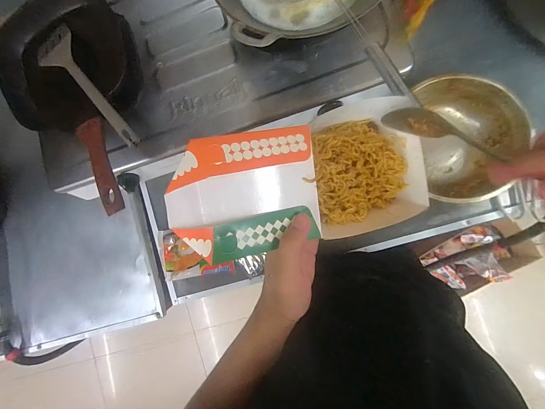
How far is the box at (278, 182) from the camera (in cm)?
25.9
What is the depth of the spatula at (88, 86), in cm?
47.9
